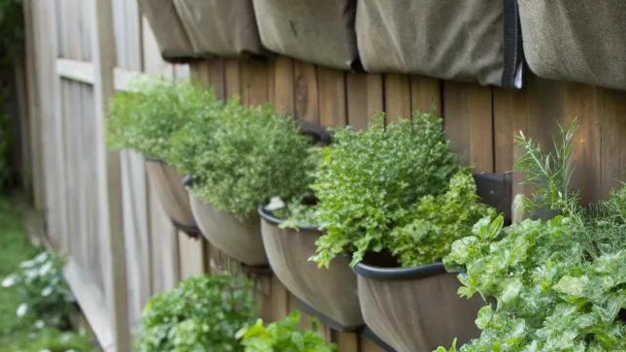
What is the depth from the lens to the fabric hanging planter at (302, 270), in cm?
261.3
